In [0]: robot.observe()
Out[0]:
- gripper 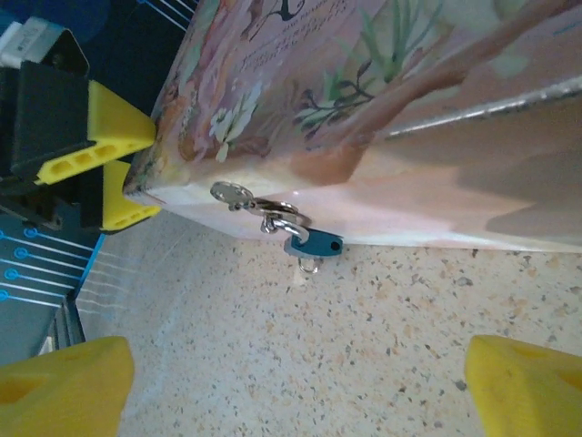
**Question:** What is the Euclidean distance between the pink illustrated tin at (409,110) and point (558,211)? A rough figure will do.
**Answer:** 5 cm.

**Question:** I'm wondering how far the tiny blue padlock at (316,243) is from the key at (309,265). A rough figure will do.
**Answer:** 4 cm.

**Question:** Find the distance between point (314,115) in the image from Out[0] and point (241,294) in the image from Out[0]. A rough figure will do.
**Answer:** 17 cm.

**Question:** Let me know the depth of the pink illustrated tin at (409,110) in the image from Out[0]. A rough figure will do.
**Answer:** 7 cm.

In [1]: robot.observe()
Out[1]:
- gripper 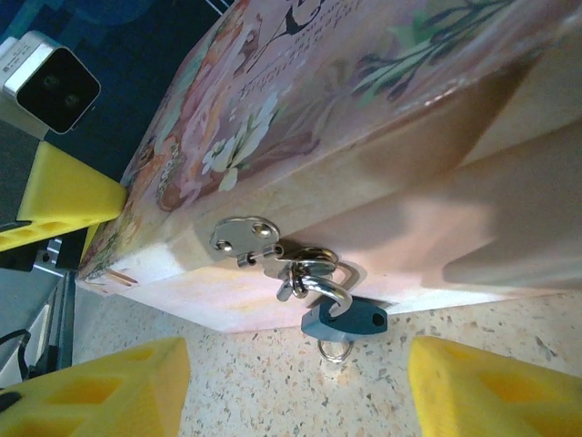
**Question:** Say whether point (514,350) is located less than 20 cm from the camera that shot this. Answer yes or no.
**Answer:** Yes.

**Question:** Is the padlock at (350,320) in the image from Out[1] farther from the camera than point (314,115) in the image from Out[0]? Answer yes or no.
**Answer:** Yes.

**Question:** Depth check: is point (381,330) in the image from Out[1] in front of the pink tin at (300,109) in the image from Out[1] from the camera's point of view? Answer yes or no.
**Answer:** No.

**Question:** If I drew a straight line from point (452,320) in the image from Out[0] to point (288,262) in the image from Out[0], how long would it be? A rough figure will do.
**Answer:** 10 cm.

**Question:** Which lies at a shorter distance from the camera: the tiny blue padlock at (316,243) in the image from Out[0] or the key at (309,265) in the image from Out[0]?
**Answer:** The tiny blue padlock.

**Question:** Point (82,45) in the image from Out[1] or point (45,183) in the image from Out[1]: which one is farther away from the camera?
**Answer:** Point (82,45) in the image from Out[1].

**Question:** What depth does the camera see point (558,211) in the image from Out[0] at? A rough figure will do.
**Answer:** 9 cm.

